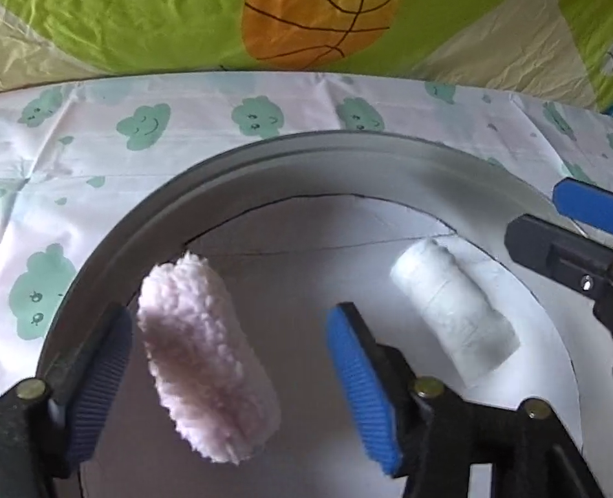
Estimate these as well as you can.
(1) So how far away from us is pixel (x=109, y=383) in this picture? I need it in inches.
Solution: 3.5 inches.
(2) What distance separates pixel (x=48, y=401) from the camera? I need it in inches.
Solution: It's 2.6 inches away.
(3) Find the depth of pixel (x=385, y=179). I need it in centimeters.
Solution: I'd estimate 22.4 centimeters.
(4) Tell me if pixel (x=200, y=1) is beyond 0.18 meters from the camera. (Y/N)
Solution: Y
